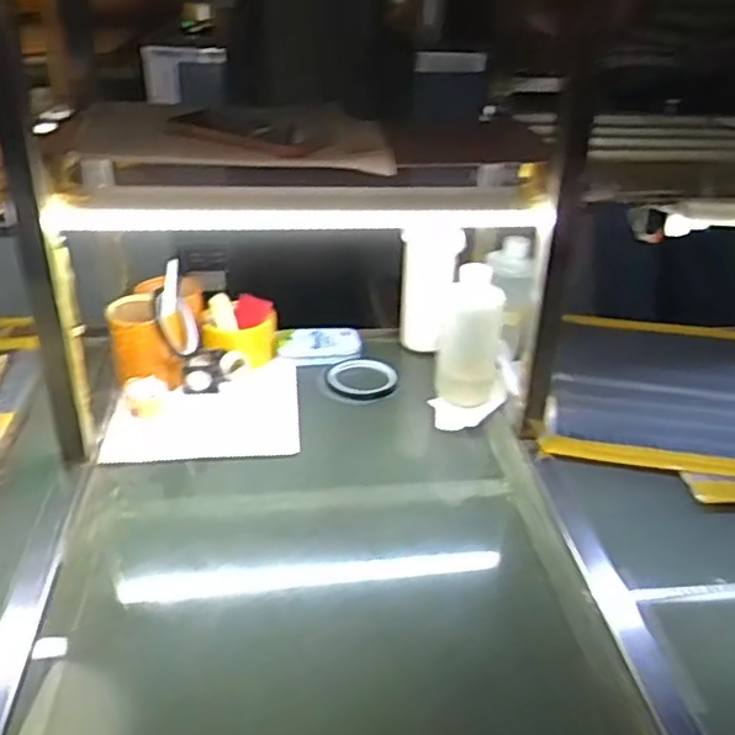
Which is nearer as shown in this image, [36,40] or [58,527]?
[58,527]

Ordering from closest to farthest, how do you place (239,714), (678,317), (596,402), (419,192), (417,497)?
(239,714) → (419,192) → (417,497) → (596,402) → (678,317)

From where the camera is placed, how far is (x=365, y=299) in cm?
195.0

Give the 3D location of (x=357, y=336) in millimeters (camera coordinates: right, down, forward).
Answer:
(-15, -44, 1063)

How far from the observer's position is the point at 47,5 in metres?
0.84

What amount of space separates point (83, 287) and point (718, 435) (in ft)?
2.92

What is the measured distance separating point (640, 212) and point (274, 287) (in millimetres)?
1533

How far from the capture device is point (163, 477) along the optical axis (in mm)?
808

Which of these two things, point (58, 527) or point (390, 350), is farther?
point (390, 350)

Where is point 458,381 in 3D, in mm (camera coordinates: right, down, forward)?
(114, 18, 954)

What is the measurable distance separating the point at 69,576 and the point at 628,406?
718 millimetres

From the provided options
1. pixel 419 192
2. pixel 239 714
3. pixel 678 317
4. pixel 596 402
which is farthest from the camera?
pixel 678 317

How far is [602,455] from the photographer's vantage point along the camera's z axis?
0.87m

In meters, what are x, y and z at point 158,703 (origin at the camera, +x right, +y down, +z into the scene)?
(-0.157, 0.252, 0.572)

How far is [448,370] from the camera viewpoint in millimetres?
954

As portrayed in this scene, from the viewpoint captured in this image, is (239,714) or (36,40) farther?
(36,40)

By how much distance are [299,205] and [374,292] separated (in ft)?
3.66

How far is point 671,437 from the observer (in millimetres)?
1000

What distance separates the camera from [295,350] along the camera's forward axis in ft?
3.40

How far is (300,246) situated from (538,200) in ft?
4.39

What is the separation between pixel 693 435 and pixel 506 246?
0.35 metres

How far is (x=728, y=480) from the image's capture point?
843 millimetres

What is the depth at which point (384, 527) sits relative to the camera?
2.602 feet
